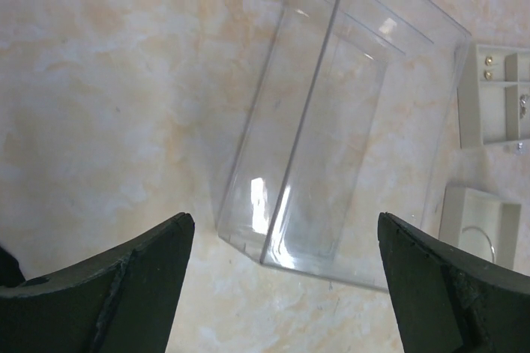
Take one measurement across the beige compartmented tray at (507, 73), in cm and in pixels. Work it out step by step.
Physical size: about 13.4 cm
Edge pixels: (510, 47), (512, 140)
Size in pixels = sqrt((512 - 510)^2 + (140 - 47)^2) = 93 px
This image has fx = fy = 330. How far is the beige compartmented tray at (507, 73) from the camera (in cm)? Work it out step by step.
Depth = focal length * physical size / size in pixels = 330 * 13.4 / 93 = 47.5 cm
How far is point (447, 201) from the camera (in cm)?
43.2
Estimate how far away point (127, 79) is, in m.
0.255
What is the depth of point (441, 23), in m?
0.416
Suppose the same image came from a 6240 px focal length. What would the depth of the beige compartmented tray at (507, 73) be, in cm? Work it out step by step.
Depth = focal length * physical size / size in pixels = 6240 * 13.4 / 93 = 899.1 cm
